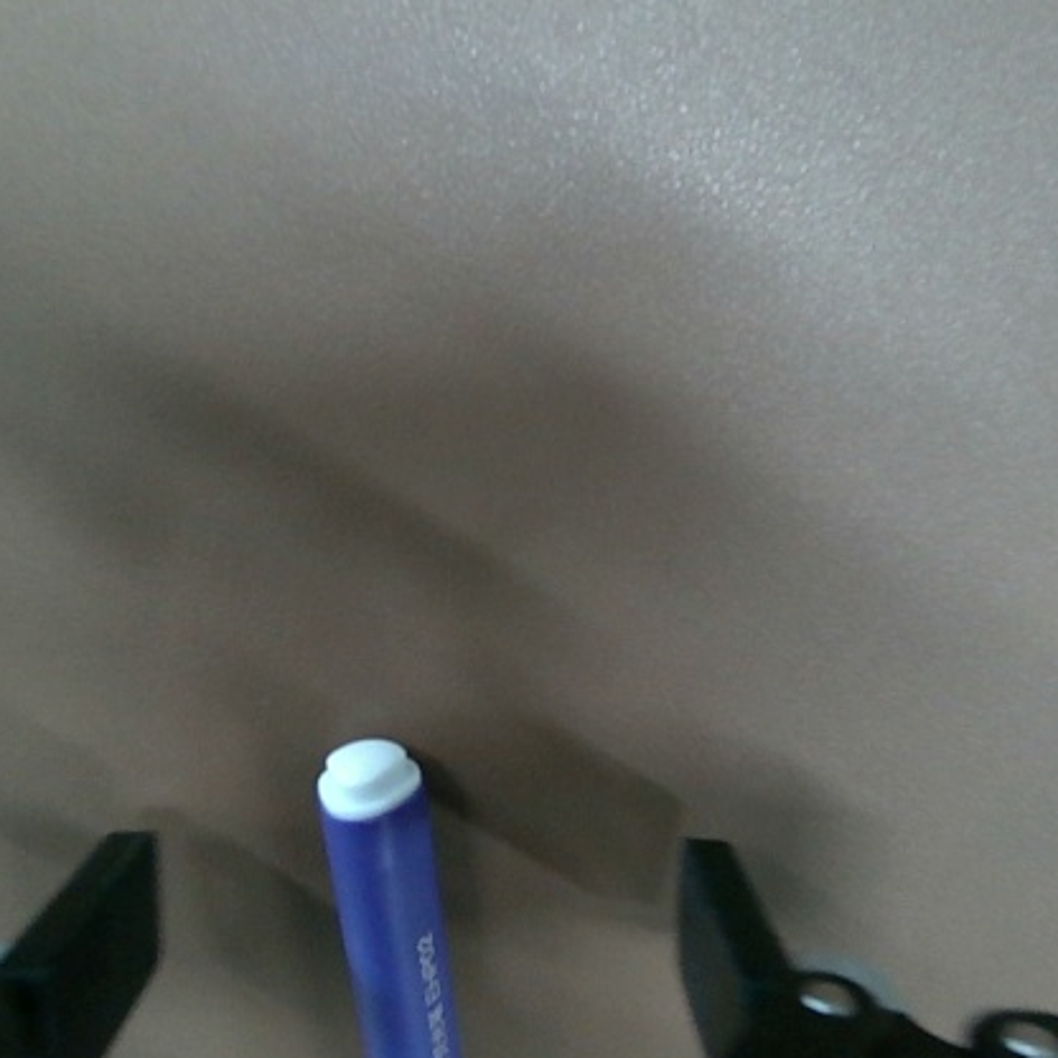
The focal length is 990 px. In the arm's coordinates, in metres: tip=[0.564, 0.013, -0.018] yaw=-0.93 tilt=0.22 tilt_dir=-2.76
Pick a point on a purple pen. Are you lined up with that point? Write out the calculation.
Purple pen: at (375, 797)
Spot straight below the gripper: (419, 869)
Gap right in the image ≈ -0.002 m
Gap up in the image ≈ 0.029 m
Image right, in the arm's axes = (cos(yaw), sin(yaw)) = (cos(-0.93), sin(-0.93)) = (0.598, -0.802)
Image up, in the arm's axes = (-sin(yaw), cos(yaw)) = (0.802, 0.598)
Move = gap right · image right + gap up · image up = -0.002 · (0.598, -0.802) + 0.029 · (0.802, 0.598) = (0.022, 0.019) m
Goal = tip + move = (0.564, 0.013) + (0.022, 0.019) = (0.586, 0.032) m
Length of the move = √(0.022² + 0.019²) = 0.029 m
Lined up (within 0.02 m)? 0.029 ≥ 0.02, so no
